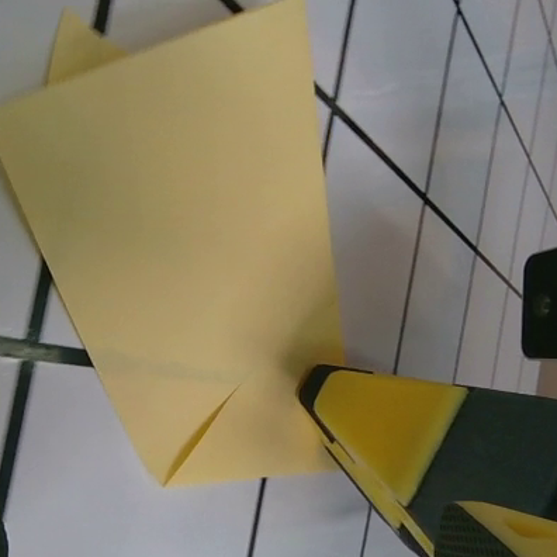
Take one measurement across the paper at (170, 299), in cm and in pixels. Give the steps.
Real size ≈ 11.3 cm
Endpoints: (142, 52), (191, 484)
Size in the image = √((191 − 142)² + (484 − 52)²) = 435 px
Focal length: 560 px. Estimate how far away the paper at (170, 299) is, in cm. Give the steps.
Depth = focal length × real size ÷ size in the image = 560 × 11.3 ÷ 435 = 14.5 cm
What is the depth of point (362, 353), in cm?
23.9
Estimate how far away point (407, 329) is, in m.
0.28
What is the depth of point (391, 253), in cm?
25.0
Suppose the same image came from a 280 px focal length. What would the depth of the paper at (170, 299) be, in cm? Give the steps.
Depth = focal length × real size ÷ size in the image = 280 × 11.3 ÷ 435 = 7.3 cm
